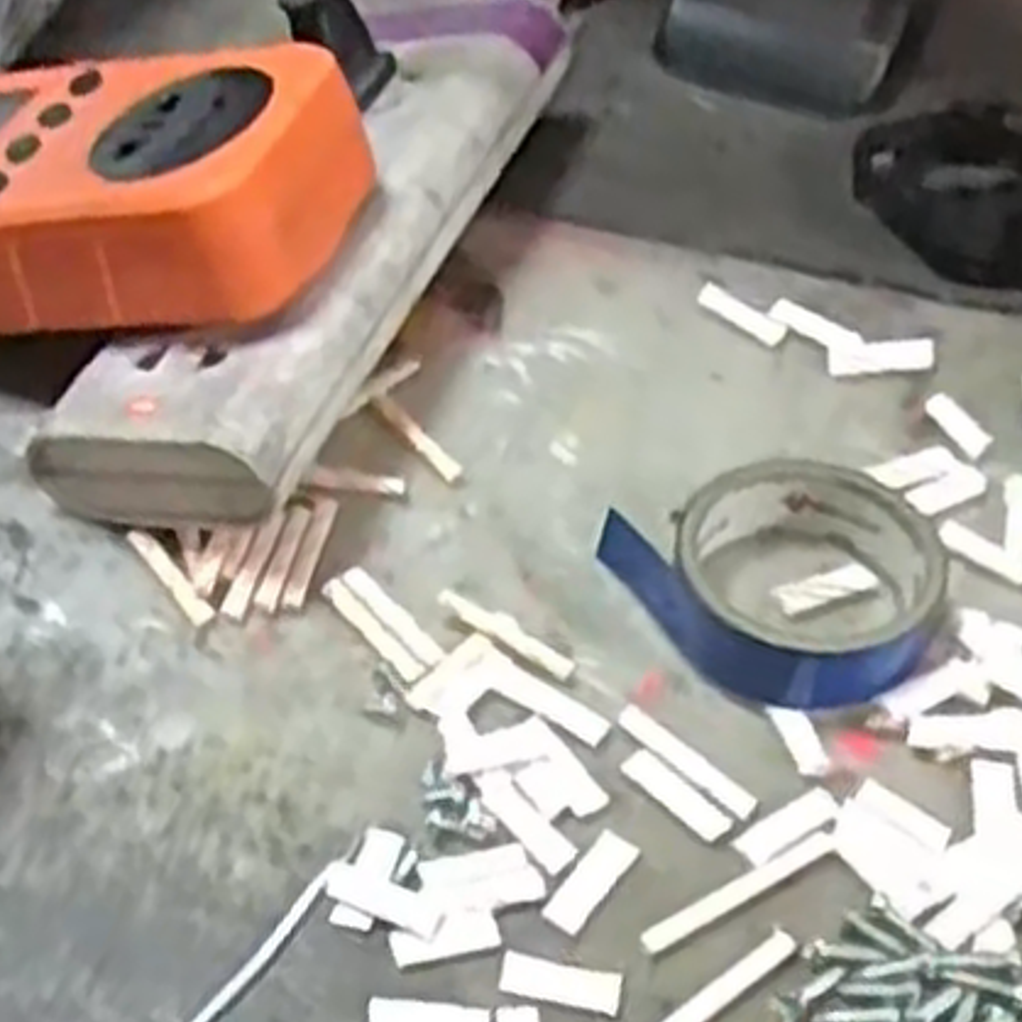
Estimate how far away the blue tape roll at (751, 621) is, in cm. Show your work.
Endpoints: (597, 556), (947, 556)
Real size ≈ 7.2 cm
Apparent size = 947 - 597 = 350 px
Focal length ≈ 1640 px
Distance = focal length · real size / apparent size = 1640 · 7.2 / 350 = 33.7 cm
